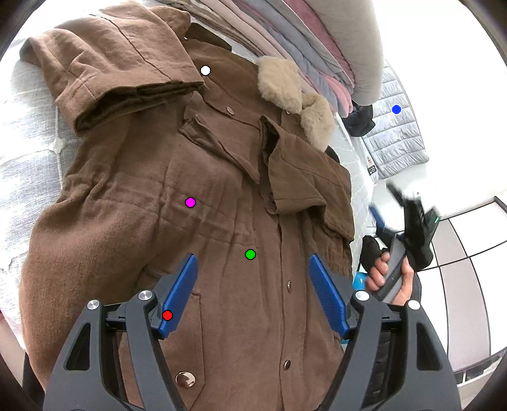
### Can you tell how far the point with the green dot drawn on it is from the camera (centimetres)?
21.7 centimetres

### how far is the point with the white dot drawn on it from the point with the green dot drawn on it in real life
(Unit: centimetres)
27.5 centimetres

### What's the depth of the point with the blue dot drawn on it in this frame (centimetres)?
131.8 centimetres

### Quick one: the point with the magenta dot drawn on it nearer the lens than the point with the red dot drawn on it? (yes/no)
no

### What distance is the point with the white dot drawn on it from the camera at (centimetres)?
24.1 centimetres

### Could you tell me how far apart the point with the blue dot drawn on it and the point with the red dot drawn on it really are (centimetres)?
213.8 centimetres

